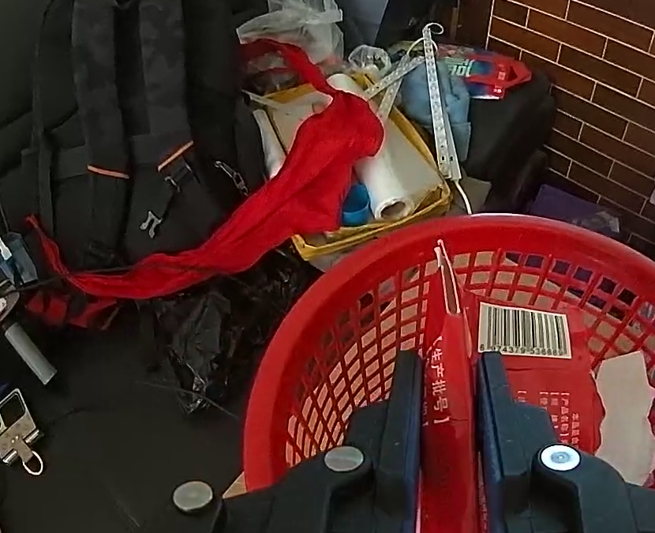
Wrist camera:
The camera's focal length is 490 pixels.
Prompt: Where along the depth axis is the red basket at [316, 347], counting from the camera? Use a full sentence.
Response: Looking through the camera, the red basket at [316, 347] is about 183 millimetres away.

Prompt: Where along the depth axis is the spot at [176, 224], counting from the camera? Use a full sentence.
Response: Looking through the camera, the spot at [176, 224] is about 627 millimetres away.

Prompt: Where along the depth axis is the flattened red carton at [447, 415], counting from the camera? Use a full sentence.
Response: Looking through the camera, the flattened red carton at [447, 415] is about 100 millimetres away.

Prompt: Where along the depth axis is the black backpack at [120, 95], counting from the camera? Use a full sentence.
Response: Looking through the camera, the black backpack at [120, 95] is about 591 millimetres away.

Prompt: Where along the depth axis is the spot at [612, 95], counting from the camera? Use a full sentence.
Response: Looking through the camera, the spot at [612, 95] is about 833 millimetres away.

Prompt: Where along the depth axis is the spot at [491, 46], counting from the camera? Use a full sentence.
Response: Looking through the camera, the spot at [491, 46] is about 1026 millimetres away.

